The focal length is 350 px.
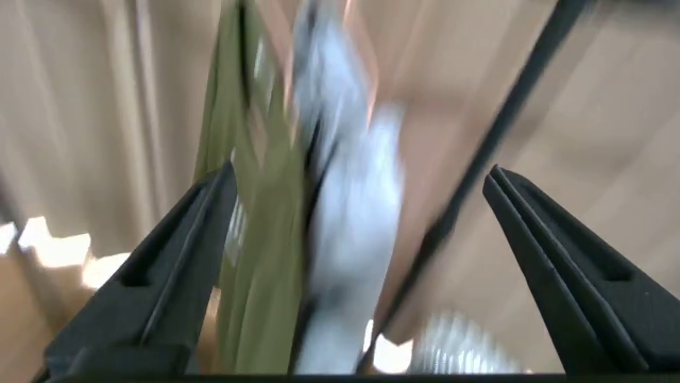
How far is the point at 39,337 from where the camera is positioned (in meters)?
0.917

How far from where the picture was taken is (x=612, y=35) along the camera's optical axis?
55.4 centimetres

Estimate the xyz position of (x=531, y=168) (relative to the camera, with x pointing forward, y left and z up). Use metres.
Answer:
(0.747, -0.428, 0.052)

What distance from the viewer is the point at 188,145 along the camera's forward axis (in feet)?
2.535

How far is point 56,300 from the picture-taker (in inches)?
39.20

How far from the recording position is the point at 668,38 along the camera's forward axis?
55.5cm

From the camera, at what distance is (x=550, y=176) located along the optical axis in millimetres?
759

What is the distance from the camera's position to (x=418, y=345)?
32.35 inches

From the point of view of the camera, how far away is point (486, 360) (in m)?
0.755

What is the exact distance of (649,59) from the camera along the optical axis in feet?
1.896
